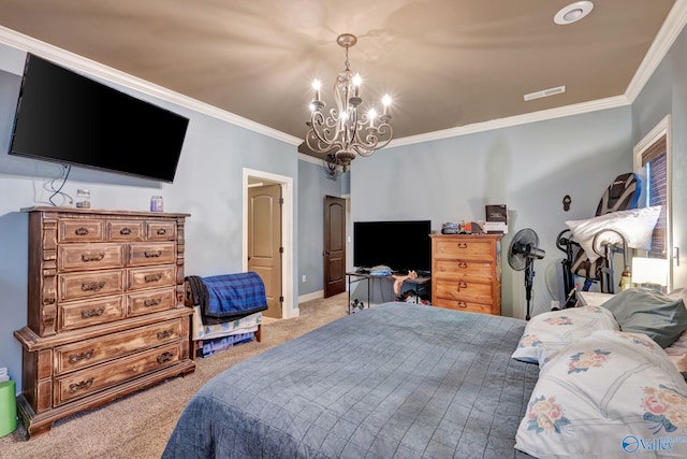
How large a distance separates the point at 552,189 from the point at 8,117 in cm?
519

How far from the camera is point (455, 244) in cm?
379

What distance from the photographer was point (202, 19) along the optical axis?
211cm

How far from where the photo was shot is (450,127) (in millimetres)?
4230

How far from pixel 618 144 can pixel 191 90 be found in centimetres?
461

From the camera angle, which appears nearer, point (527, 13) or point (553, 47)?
point (527, 13)

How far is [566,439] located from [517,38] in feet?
8.45

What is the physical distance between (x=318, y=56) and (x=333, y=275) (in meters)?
4.38

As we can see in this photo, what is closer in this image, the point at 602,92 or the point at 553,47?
the point at 553,47

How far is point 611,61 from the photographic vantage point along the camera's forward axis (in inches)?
105

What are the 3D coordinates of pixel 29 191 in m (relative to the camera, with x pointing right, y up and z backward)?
(-2.40, 0.29, -2.38)

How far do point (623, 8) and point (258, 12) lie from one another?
7.75 feet

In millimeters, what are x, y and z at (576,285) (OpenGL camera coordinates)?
(2686, -642, -3586)

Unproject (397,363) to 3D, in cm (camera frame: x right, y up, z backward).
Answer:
(25, -61, -141)

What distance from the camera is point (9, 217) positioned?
2.28 m

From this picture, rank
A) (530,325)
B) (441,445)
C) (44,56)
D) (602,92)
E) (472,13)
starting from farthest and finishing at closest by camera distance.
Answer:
(602,92)
(44,56)
(472,13)
(530,325)
(441,445)

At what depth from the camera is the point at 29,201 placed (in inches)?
93.7

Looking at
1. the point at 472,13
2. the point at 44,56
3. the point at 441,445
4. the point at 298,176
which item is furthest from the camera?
the point at 298,176

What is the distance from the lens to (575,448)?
2.55ft

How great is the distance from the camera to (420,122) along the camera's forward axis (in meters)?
4.02

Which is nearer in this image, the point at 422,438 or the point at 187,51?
the point at 422,438

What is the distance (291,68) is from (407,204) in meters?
2.66

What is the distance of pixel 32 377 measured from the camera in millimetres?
2070
